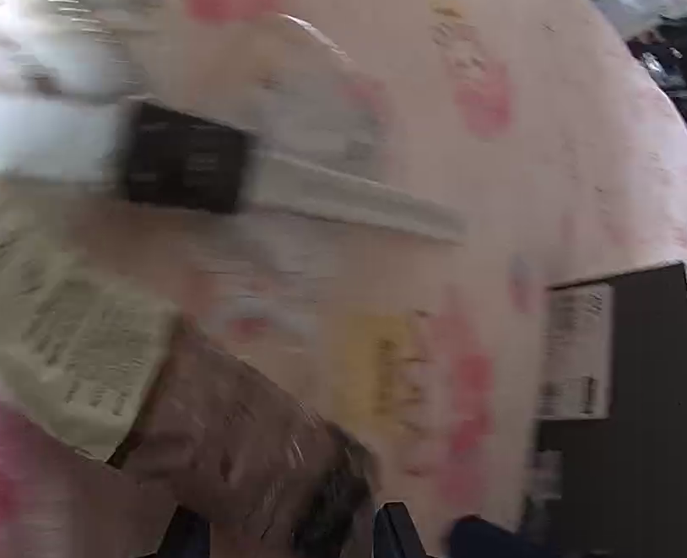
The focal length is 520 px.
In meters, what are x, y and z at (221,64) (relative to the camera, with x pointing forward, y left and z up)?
(0.121, 0.029, 0.055)

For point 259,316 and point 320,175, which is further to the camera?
point 320,175

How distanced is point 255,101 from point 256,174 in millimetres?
21

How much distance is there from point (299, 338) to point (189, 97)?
0.210 feet

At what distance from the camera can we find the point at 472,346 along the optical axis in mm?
198

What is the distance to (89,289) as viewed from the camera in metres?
0.083

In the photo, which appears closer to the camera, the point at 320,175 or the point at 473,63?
the point at 320,175

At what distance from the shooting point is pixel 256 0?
0.134 metres

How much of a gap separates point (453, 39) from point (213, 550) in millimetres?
254

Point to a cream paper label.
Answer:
(132,383)

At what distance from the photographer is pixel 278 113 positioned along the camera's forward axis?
13.4 cm

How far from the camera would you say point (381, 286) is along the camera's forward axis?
0.156 m

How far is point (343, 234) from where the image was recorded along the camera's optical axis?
0.146 metres

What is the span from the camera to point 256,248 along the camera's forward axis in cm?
12.1

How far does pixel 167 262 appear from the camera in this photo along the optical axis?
102 millimetres

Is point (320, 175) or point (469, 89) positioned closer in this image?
point (320, 175)

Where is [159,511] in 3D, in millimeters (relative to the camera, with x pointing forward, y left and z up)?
(93, 37, -47)

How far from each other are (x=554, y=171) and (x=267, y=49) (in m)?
0.285
